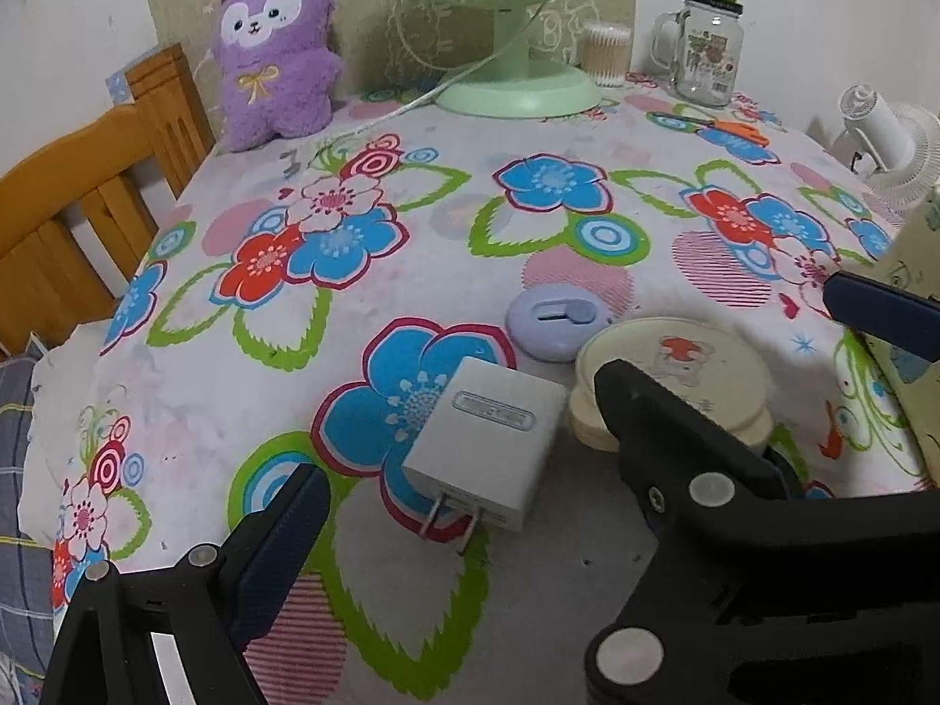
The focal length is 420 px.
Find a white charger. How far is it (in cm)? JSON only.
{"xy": [488, 443], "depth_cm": 12.4}
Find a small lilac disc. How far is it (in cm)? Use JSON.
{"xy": [553, 323], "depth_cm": 17.3}
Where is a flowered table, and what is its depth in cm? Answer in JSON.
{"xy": [412, 230], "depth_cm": 23.1}
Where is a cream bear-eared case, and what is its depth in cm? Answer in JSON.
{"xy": [676, 378], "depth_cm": 13.5}
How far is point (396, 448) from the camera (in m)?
0.15
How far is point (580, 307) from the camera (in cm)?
17.5
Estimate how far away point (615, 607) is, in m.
0.11
